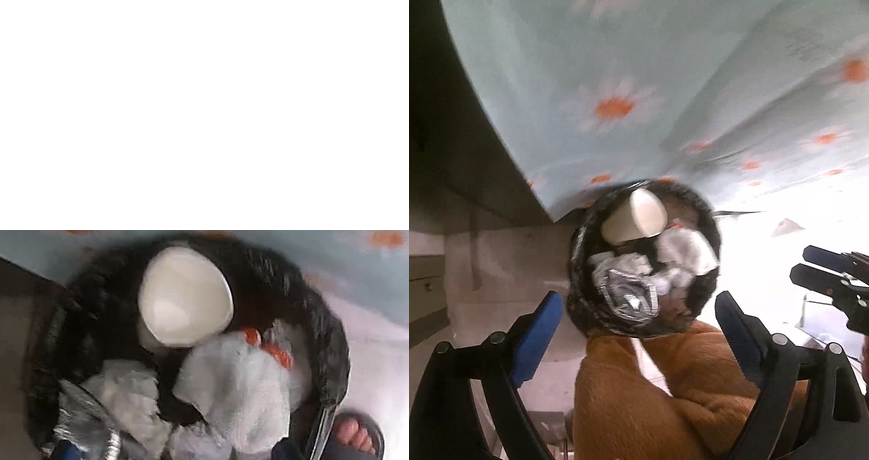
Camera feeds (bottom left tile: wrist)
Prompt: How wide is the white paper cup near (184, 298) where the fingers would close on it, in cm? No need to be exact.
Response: I'd put it at 7cm.

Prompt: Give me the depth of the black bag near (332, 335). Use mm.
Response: Somewhere near 273mm.

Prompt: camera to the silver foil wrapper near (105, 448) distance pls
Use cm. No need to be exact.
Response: Estimated at 29cm.

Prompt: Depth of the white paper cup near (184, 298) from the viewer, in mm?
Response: 332mm from the camera.

